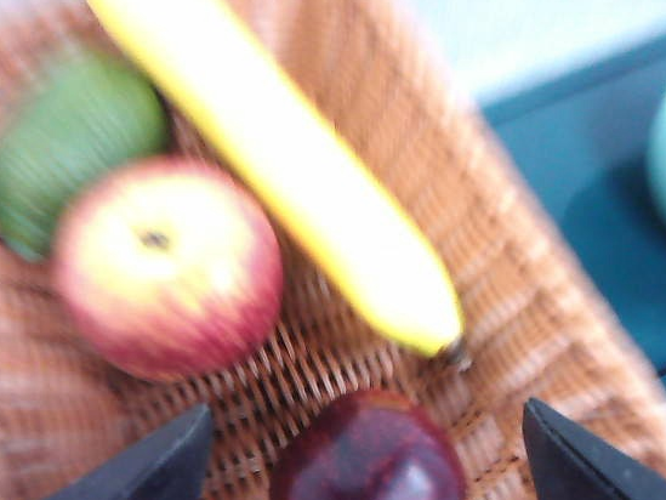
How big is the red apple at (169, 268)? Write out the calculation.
True size ≈ 7.3 cm
Edges: (117, 171), (222, 365)
Size in the image = sqrt((222 - 117)^2 + (365 - 171)^2) = 221 px
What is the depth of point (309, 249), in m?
0.207
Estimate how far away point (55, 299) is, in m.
0.211
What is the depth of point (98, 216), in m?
0.171
